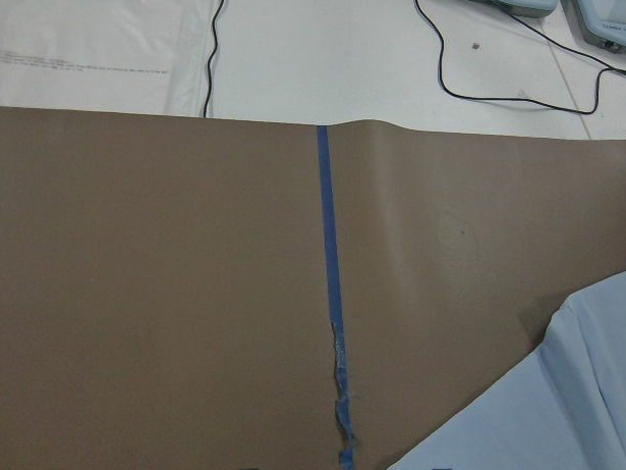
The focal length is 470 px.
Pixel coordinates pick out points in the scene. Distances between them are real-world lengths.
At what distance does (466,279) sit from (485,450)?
0.431 feet

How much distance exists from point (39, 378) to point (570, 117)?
2.341 feet

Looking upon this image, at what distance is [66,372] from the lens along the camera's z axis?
0.315 m

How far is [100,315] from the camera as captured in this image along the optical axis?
337mm

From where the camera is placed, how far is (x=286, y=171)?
1.390ft

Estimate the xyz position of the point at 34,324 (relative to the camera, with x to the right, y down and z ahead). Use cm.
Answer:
(-19.3, 6.2, 32.7)

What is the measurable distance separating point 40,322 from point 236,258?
14.4cm

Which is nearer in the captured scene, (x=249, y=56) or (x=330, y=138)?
(x=330, y=138)

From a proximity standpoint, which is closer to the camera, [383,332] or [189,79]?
[383,332]

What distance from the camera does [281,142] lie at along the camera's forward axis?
439 mm

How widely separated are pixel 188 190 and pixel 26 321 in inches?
6.04

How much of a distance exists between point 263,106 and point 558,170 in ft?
1.136

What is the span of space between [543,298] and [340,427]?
20.7 centimetres

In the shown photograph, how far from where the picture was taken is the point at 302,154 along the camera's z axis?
435mm

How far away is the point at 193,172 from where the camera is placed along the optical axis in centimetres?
40.8

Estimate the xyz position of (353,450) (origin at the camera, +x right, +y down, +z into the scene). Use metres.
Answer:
(0.027, 0.144, 0.317)

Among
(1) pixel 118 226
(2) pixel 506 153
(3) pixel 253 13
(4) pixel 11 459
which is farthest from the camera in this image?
(3) pixel 253 13

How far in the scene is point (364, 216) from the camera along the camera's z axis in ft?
1.351

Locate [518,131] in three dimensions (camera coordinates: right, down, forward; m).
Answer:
(0.282, -0.143, 0.652)

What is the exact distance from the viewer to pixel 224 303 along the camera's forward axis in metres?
0.355

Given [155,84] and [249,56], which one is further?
[249,56]

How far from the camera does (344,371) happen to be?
0.343 m

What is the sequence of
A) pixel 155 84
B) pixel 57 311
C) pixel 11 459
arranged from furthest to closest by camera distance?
pixel 155 84 > pixel 57 311 > pixel 11 459
